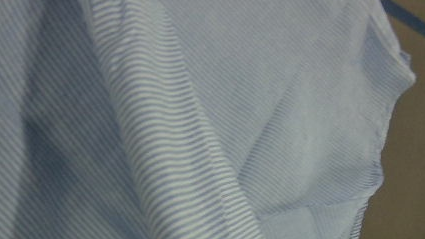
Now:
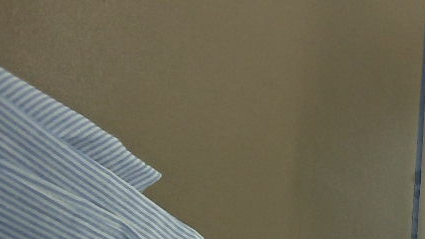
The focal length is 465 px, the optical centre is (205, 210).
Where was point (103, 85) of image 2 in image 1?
out of view
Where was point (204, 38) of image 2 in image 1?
out of view
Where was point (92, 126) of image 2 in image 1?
out of view
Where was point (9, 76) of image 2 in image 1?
out of view
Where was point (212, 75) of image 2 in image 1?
out of view
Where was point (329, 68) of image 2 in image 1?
out of view
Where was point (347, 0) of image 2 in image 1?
out of view
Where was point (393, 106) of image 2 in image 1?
out of view
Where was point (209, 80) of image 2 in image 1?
out of view
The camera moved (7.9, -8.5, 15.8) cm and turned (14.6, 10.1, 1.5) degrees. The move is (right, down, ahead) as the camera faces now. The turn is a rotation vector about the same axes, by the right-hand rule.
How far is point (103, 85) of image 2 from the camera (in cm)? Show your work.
In image 1: out of view, so can't triangulate
Estimated depth: about 21.3 cm
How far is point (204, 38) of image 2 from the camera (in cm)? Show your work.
In image 1: out of view, so can't triangulate
Estimated depth: about 25.8 cm
